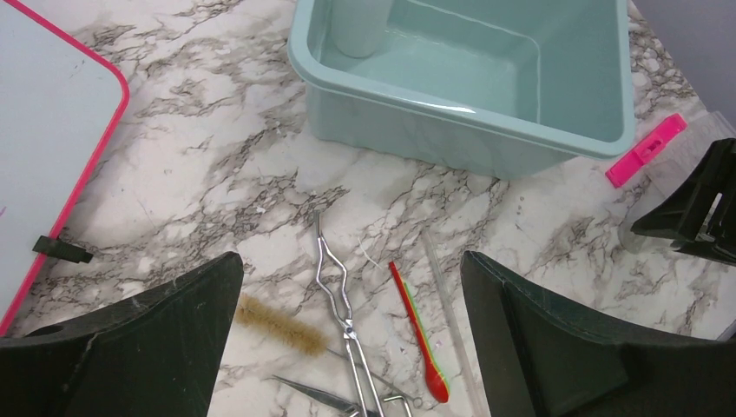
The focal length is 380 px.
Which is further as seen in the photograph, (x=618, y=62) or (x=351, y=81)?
(x=618, y=62)

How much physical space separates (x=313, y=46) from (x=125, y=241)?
0.24m

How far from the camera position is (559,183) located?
463 millimetres

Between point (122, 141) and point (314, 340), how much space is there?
263mm

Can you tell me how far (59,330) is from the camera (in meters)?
0.08

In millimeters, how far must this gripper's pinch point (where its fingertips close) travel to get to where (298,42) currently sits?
182

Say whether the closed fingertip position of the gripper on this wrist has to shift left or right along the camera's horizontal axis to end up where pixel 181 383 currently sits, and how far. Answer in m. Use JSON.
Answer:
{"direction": "left", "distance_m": 0.044}

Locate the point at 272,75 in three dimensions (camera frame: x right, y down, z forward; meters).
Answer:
(-0.108, -0.150, 0.408)

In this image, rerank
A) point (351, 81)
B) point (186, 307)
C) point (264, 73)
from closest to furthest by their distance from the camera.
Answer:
point (186, 307)
point (351, 81)
point (264, 73)

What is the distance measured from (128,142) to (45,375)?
0.36 m

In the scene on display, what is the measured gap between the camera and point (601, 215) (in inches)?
18.39

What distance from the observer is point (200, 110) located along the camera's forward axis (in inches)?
14.97

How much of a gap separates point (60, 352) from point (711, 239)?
0.47 metres

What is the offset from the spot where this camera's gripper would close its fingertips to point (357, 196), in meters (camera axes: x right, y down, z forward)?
(-0.008, -0.036, 0.249)

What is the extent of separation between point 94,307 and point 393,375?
0.27 metres

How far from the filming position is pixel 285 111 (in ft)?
1.32

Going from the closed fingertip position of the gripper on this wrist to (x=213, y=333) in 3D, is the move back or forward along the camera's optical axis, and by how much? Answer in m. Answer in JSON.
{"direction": "back", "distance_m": 0.029}

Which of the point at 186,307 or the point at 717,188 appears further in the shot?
the point at 717,188

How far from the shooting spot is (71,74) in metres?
0.30

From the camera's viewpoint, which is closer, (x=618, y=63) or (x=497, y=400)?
(x=497, y=400)

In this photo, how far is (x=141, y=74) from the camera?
376 mm

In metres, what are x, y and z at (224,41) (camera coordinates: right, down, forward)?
(-0.160, -0.186, 0.404)

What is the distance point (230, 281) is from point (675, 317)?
544mm

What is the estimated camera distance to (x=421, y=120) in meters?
0.31

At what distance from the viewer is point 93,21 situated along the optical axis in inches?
14.84

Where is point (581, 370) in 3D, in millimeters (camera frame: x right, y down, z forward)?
(38, 29, 68)

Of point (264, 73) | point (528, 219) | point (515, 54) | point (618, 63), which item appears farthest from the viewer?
point (515, 54)
